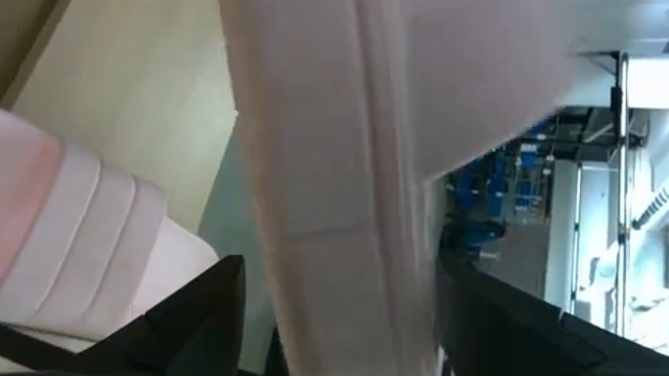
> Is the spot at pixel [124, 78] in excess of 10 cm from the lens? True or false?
True
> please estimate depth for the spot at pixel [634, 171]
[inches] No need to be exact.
174
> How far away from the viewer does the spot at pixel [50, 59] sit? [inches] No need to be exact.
10
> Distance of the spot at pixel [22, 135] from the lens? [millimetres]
214
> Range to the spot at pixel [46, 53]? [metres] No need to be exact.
0.26
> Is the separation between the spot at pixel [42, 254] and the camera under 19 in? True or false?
True
